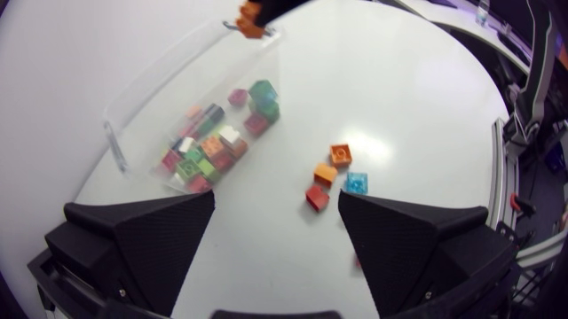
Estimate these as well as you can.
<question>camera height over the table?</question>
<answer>12.1 inches</answer>
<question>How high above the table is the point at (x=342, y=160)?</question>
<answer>0.8 inches</answer>
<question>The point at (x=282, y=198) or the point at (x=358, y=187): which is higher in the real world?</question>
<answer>The point at (x=358, y=187)</answer>
